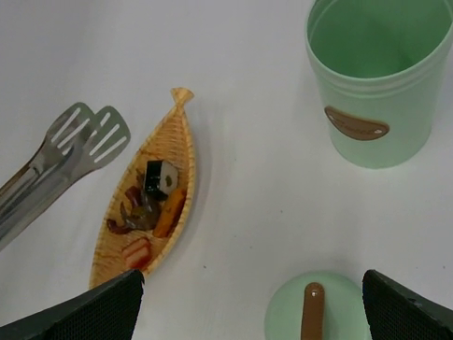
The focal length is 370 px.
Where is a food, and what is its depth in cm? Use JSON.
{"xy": [175, 204], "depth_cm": 41.0}
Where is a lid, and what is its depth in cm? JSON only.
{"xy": [346, 336], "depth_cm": 33.1}
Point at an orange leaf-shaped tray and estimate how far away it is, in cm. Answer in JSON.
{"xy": [168, 143], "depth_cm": 44.8}
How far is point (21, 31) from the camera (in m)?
0.645
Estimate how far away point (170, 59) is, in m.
0.516
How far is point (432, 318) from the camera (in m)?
0.093
